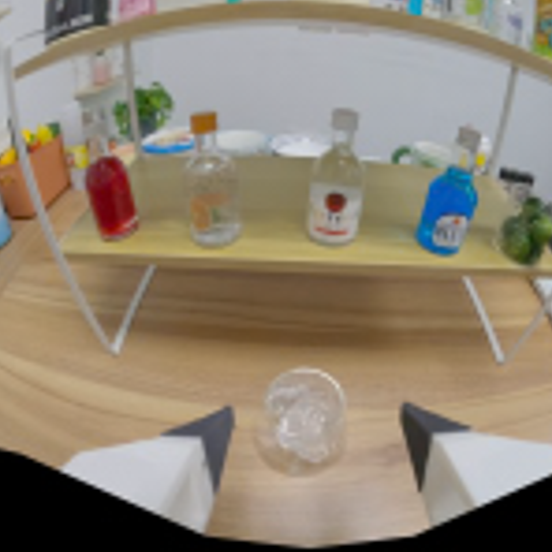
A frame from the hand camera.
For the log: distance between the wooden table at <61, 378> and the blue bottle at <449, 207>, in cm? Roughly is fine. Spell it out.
forty-five centimetres
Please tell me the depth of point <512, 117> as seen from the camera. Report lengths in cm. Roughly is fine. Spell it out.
one hundred sixty-two centimetres
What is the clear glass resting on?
The clear glass is resting on the wood-grain tabletop.
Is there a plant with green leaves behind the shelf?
Yes, there is a leafy green plant behind the shelf.
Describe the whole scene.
A shelf with white metal supports stands on a wood-grain surface and holds a row of bottles with red, clear and blue contents. In front of it, a clear glass sits between the two dark-tipped jaws of a gripper. Some greenery and other items can be seen around and behind the shelf.
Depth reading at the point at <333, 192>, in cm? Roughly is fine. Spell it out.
twenty-one centimetres
